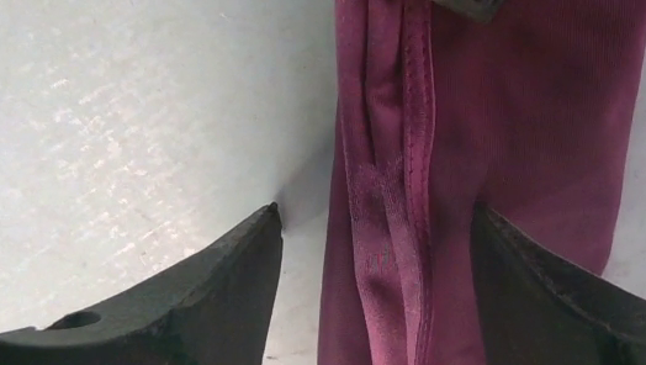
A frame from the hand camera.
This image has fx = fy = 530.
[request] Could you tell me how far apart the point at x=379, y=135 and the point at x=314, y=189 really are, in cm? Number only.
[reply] 3.2
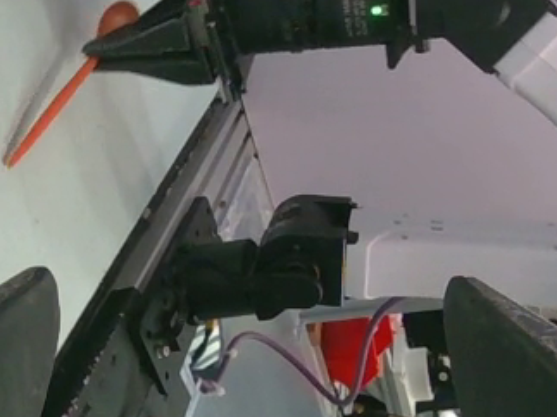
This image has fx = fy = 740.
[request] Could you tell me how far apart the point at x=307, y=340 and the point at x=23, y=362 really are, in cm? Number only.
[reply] 90.0
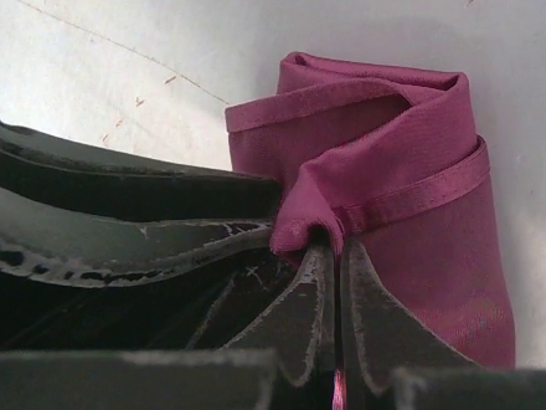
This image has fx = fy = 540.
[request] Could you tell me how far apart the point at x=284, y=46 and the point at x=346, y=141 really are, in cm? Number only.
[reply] 4.6
